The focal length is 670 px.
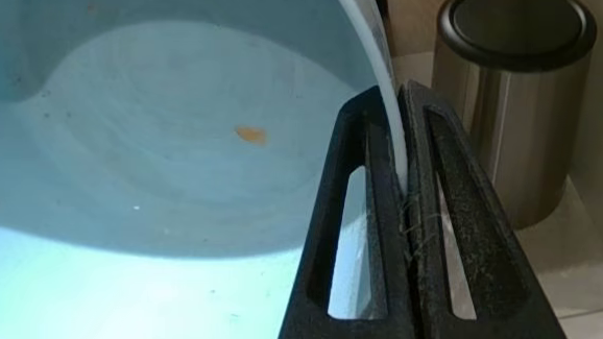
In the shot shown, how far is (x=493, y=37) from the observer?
83.6 centimetres

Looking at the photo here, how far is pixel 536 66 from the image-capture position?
0.792 meters

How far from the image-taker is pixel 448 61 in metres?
0.864

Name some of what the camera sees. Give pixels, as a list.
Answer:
- tiny orange fleck (249, 136)
- dish (66, 70)

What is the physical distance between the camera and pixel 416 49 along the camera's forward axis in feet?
4.513

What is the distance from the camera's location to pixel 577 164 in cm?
101.1

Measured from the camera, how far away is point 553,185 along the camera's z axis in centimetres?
96.0

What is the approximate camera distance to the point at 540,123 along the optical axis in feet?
2.815

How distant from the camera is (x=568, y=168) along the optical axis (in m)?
0.970
